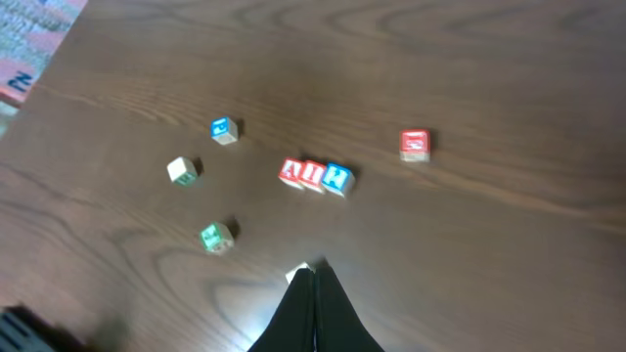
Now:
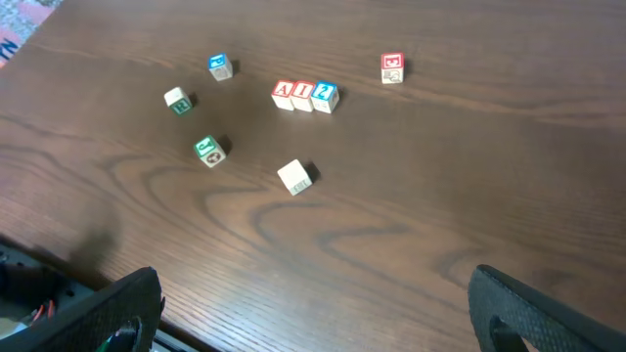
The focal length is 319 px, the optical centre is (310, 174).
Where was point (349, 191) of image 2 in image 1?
[365, 298]
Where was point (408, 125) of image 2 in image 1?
[432, 219]
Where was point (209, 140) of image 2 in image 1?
[215, 228]
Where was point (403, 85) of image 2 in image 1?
[427, 164]
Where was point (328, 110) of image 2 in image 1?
[342, 195]
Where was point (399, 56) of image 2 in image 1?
[422, 134]
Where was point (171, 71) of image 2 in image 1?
[175, 129]
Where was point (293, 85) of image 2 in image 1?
[302, 166]
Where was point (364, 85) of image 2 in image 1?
[382, 161]
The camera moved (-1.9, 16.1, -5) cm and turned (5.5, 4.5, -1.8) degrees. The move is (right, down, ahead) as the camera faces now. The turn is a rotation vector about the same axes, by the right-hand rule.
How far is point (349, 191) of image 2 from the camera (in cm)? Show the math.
Match in image 1: (365, 298)
Lens distortion: small
Corrected for the turn = (365, 298) rotated by (-5.5, -4.5, 1.8) degrees = (337, 335)
Disparity in y = 335 - 191 = 144 px
Pixels from centre = 335 - 174 = 161 px
Depth = (focal length * move down - pixels from centre * move ahead) / disparity = (319 * 16.1 - 161 * (-5)) / 144 = (5135.9 - (-805)) / 144 = 5940.9 / 144 = 41.3 cm
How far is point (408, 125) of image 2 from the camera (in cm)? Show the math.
Match in image 1: (432, 219)
Lens distortion: small
Corrected for the turn = (432, 219) rotated by (-5.5, -4.5, 1.8) degrees = (404, 253)
Disparity in y = 253 - 125 = 128 px
Pixels from centre = 253 - 174 = 79 px
Depth = (focal length * move down - pixels from centre * move ahead) / disparity = (319 * 16.1 - 79 * (-5)) / 128 = (5135.9 - (-395)) / 128 = 5530.9 / 128 = 43.2 cm
